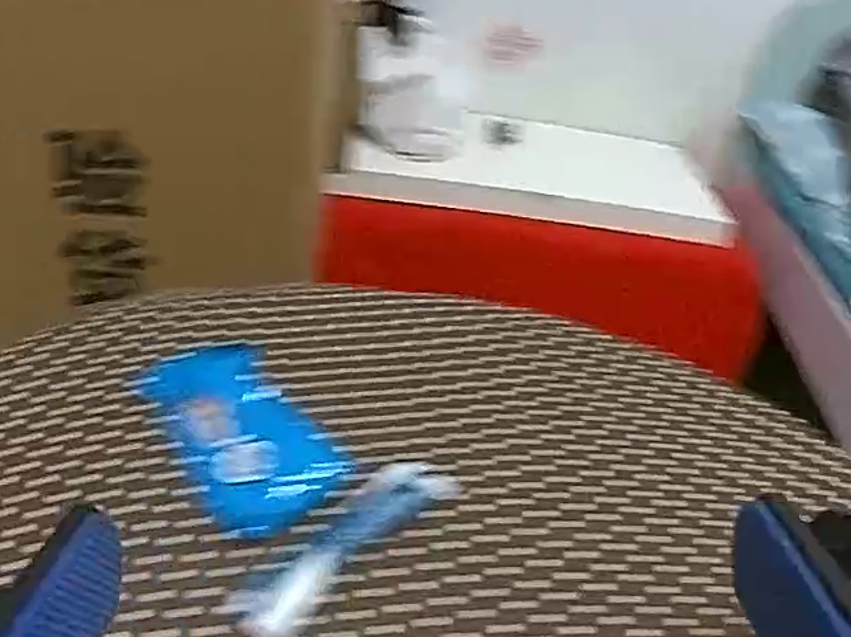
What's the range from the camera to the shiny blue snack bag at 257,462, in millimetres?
315 millimetres
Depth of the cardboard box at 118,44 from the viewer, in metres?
0.719 metres
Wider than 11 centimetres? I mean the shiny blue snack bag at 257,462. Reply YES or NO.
NO
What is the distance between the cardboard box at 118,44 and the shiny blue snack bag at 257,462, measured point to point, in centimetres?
55.3 centimetres
